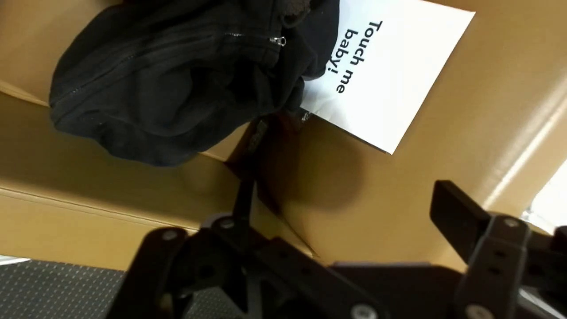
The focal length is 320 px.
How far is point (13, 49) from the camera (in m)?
0.474
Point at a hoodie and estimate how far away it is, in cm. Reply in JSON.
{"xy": [177, 84], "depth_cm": 40.1}
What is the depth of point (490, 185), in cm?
44.9
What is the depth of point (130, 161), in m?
0.536
